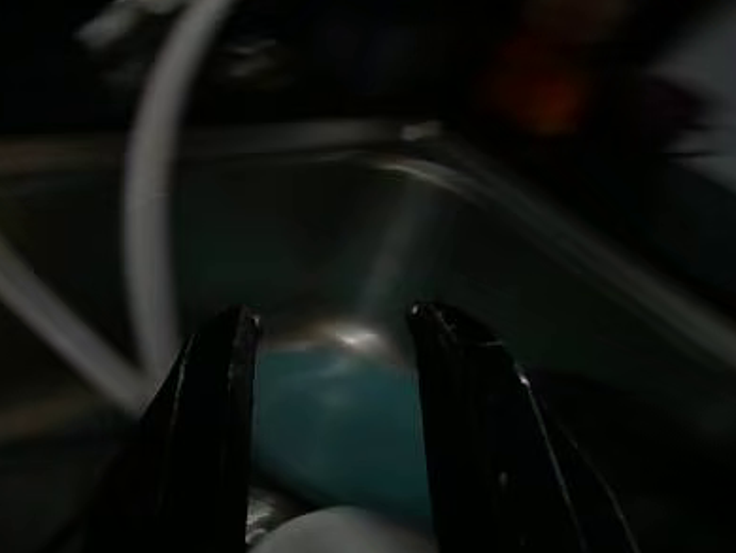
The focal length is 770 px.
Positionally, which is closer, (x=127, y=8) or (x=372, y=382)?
(x=127, y=8)

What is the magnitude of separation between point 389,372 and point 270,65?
27.2cm

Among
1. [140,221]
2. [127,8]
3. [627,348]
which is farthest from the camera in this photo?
[627,348]

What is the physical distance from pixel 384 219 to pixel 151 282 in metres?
0.302

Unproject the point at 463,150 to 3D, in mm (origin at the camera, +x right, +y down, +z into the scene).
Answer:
(77, -105, 640)

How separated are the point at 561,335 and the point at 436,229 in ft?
0.413

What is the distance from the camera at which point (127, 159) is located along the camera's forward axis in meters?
0.459

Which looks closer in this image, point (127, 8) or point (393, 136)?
point (127, 8)

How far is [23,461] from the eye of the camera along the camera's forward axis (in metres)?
0.476

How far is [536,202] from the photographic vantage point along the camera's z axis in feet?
1.990

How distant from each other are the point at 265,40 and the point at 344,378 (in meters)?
0.282

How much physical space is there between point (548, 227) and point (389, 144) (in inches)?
5.55

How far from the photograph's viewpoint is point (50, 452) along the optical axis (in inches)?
19.25

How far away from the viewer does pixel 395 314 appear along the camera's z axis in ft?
2.147

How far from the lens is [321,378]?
633 millimetres

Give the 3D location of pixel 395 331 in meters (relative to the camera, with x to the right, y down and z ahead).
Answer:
(0.021, 0.046, 0.659)

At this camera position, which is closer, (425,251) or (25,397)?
(25,397)

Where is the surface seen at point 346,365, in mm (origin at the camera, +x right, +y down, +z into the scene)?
(-20, 74, 650)

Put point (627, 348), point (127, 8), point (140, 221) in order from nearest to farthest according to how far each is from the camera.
point (140, 221) → point (127, 8) → point (627, 348)

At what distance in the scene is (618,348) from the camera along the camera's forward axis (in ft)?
1.843

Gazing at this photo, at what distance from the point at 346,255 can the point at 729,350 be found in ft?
0.923

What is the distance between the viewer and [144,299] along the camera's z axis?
13.71 inches

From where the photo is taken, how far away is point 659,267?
0.568 meters
